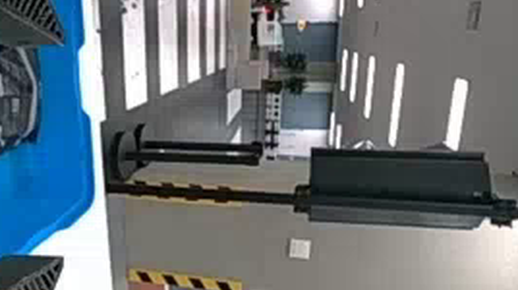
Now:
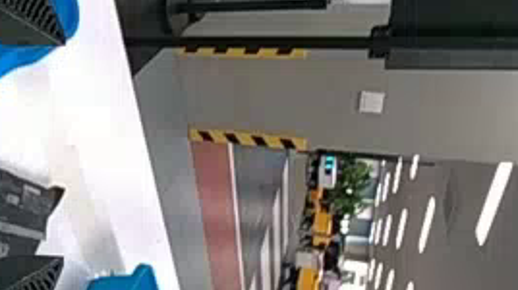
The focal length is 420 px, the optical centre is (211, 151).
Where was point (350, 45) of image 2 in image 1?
[278, 200]
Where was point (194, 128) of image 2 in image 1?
[133, 268]
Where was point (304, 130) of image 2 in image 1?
[241, 275]
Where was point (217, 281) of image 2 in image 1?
out of view
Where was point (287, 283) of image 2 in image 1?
out of view
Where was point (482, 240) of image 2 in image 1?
out of view
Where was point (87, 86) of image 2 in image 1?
[77, 239]
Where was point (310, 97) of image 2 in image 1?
[245, 242]
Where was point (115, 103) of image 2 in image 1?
[93, 252]
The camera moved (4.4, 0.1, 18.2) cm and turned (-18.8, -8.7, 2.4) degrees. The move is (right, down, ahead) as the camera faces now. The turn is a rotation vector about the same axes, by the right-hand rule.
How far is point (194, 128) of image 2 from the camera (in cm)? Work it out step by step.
Match in image 1: (133, 268)
Lens distortion: small
Corrected for the turn = (133, 268) rotated by (18.8, 8.7, -2.4) degrees = (202, 128)
Disparity in x = 202 - 194 = 8 px, too small to triangulate
Estimated depth ≈ 285.4 cm
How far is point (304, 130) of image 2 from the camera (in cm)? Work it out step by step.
Match in image 1: (241, 275)
Lens distortion: small
Corrected for the turn = (241, 275) rotated by (18.8, 8.7, -2.4) degrees = (307, 132)
Disparity in x = 307 - 304 = 3 px, too small to triangulate
Estimated depth ≈ 260.9 cm
